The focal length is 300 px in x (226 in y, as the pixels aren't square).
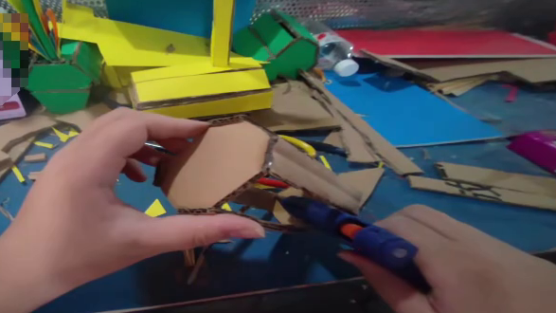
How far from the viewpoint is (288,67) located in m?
0.555

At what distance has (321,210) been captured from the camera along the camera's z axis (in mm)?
244

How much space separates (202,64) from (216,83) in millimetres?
55

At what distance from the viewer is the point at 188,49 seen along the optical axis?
50.9 centimetres

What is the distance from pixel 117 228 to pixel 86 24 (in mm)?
488

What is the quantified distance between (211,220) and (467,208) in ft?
1.026

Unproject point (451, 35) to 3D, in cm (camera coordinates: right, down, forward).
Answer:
(32.4, -32.4, 80.4)

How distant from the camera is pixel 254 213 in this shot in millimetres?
304

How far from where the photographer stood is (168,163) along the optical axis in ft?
0.580

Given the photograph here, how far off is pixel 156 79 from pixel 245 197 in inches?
8.56

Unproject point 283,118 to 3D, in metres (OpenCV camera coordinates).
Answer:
(0.004, -0.068, 0.446)

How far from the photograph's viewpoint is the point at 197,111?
370 millimetres

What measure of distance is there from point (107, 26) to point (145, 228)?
1.634 ft

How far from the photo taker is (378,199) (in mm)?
363

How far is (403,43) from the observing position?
28.86 inches

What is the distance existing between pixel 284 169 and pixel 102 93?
400mm

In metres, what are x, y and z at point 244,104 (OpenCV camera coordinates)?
(-0.042, -0.087, 0.398)

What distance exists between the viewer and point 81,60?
341mm
